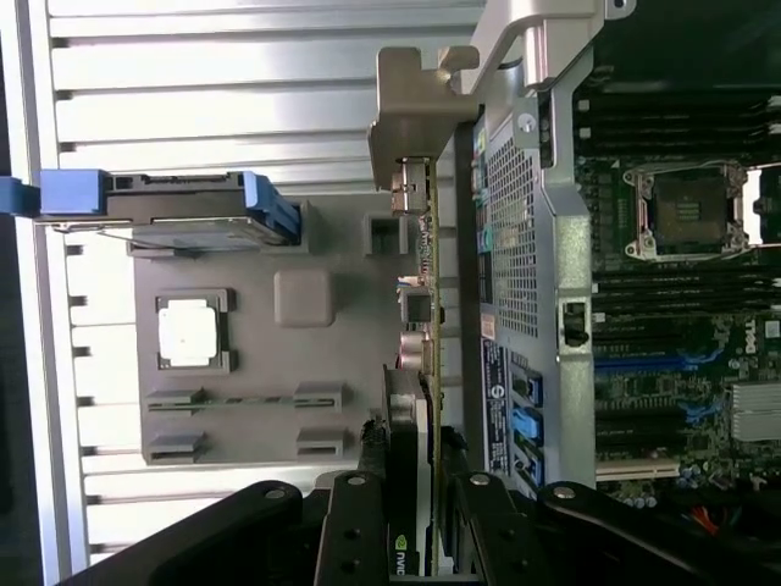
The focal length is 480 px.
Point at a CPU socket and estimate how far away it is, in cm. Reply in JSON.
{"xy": [690, 206], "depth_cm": 36.8}
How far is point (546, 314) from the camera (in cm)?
23.3
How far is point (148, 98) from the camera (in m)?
0.375
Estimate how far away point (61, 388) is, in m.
0.378
